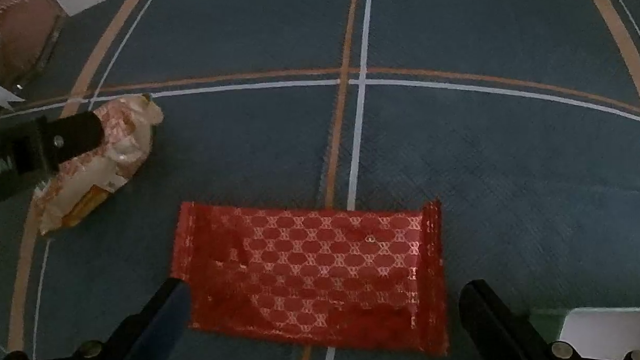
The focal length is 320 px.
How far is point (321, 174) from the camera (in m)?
0.142
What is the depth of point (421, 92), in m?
0.148
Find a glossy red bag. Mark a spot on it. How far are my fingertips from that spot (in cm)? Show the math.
Where the fingertips would meet: pixel (325, 272), depth ≈ 12.9 cm
Glossy red bag: pixel (307, 276), depth ≈ 11.7 cm
Forward = object depth − fingertip depth = 11.7 − 12.9 = -1.2 cm
Right of the fingertips ≈ -0.7 cm
Down from the fingertips ≈ -0.2 cm
Total distance = √(forward² + right² + down²) = √((-1.2)² + (-0.7)² + (-0.2)²) = 1.4 cm
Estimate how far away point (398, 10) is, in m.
0.172
